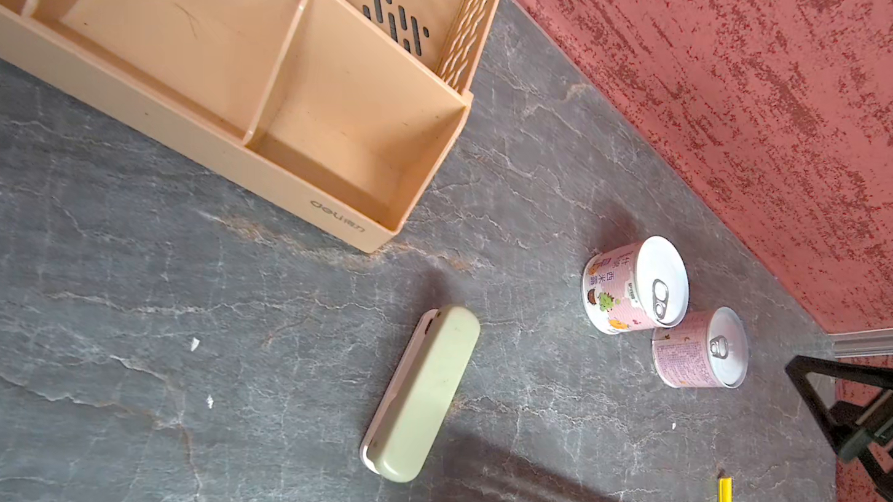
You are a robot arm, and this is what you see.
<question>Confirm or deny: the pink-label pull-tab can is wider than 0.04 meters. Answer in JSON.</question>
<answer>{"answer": true}</answer>
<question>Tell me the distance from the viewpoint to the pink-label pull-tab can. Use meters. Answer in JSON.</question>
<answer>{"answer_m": 0.410}</answer>
